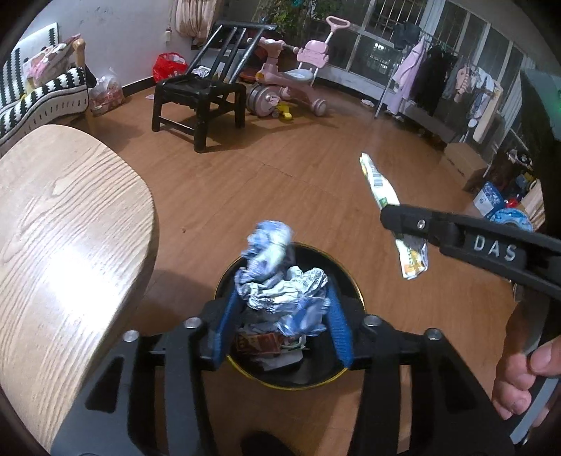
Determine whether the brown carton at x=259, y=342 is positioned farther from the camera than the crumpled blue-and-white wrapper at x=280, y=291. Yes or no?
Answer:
yes
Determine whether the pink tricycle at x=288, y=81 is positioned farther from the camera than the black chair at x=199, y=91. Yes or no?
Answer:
yes
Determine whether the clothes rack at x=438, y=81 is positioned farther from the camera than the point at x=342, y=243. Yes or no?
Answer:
yes
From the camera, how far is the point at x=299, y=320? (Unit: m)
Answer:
0.097
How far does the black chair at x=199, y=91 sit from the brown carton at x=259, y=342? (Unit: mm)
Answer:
966
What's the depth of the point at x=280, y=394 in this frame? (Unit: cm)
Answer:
41.7
